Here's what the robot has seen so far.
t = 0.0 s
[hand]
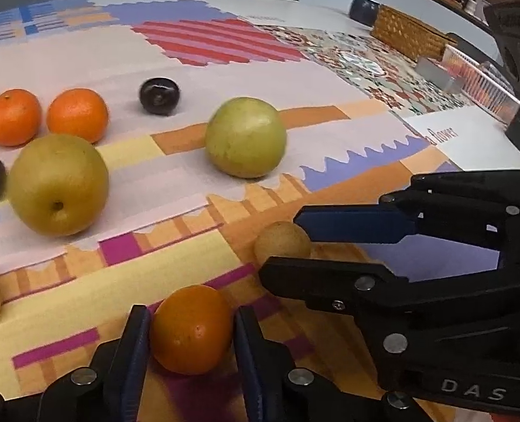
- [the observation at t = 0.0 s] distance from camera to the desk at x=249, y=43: 399 mm.
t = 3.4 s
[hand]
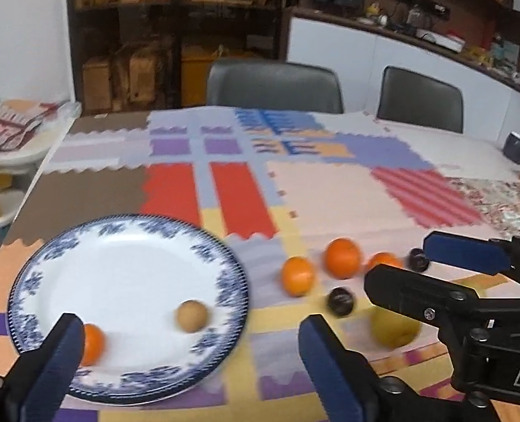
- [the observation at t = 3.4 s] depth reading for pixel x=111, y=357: 217 mm.
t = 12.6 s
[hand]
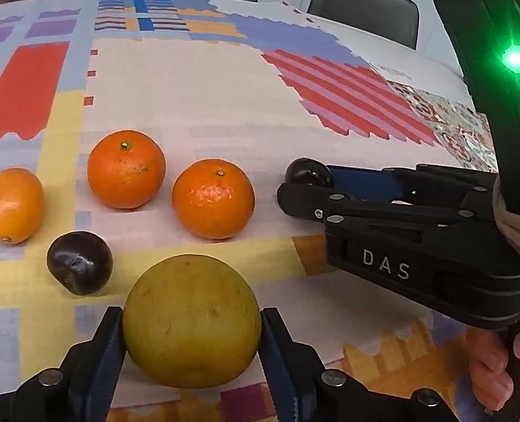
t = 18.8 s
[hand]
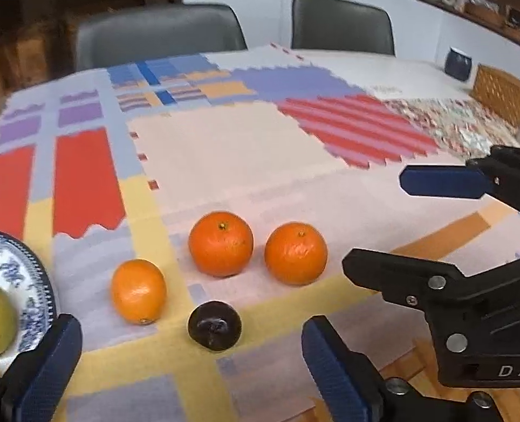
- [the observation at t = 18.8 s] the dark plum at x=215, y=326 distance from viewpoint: 158 mm.
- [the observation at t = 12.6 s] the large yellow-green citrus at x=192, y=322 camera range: 88 mm.
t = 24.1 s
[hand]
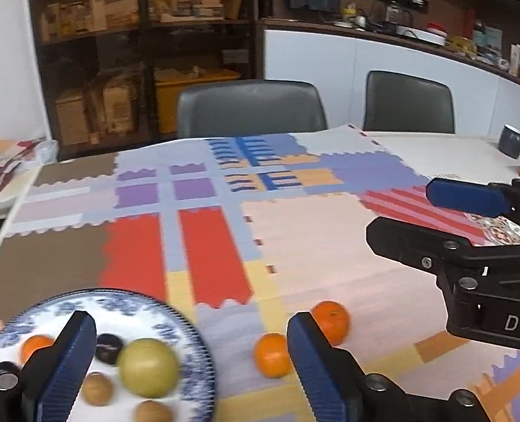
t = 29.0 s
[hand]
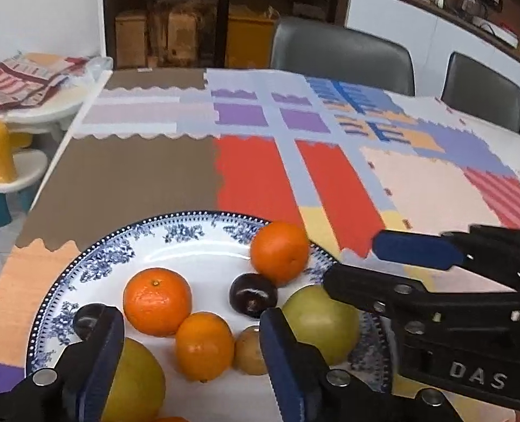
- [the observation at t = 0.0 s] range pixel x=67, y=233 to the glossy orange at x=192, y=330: 75 mm.
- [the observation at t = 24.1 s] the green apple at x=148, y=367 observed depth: 206 mm.
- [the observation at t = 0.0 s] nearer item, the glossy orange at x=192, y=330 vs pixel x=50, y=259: The glossy orange at x=192, y=330.
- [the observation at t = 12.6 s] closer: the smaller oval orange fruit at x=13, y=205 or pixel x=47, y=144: The smaller oval orange fruit at x=13, y=205.
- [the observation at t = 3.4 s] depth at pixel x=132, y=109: 1319 mm.
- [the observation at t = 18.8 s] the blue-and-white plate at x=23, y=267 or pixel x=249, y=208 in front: The blue-and-white plate at x=23, y=267.
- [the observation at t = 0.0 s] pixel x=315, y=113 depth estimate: 291 mm.
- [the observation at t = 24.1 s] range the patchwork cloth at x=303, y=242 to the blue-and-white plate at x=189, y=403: 245 mm.
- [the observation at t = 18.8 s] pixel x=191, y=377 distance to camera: 155 mm.
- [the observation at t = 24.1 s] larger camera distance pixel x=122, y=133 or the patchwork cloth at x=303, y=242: Pixel x=122, y=133.
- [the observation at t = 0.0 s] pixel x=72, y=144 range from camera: 122 mm.
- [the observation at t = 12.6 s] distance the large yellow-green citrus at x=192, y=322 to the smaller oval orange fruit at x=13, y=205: 97 mm.
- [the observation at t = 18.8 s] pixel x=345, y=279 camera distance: 219 mm.
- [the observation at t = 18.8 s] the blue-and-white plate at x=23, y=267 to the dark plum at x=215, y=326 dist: 135 mm.
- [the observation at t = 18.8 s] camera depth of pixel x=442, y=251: 253 mm.
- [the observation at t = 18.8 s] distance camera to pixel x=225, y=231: 195 mm.
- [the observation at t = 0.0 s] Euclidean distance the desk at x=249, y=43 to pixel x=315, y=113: 180 mm.
